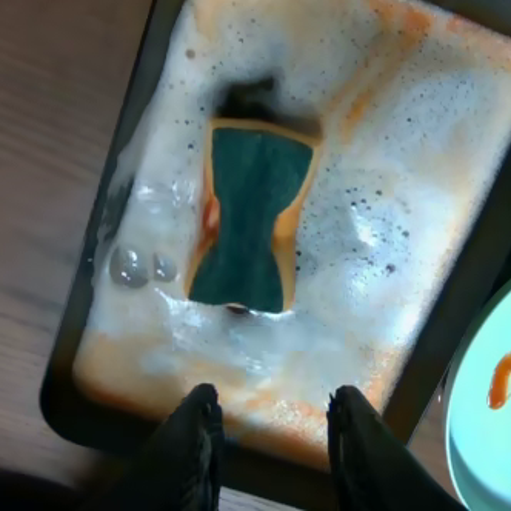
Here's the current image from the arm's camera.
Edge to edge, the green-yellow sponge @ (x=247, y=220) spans 0.046 m.
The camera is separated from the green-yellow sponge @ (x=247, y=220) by 0.237 m.
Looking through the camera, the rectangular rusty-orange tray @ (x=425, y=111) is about 0.249 m away.
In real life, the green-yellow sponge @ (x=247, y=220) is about 0.090 m long.
